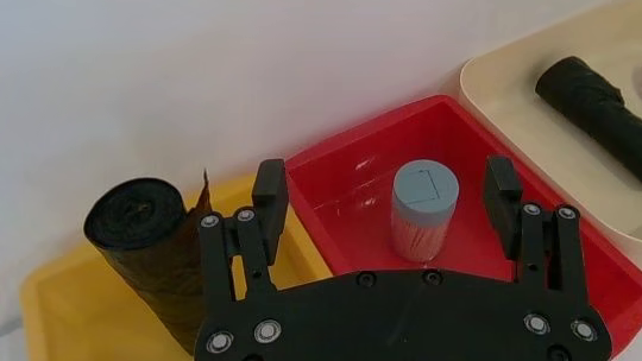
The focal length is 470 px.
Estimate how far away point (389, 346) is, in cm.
9.7
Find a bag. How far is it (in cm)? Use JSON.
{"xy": [610, 119], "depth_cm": 48.1}
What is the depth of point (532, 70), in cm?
55.2
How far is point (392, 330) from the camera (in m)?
0.100
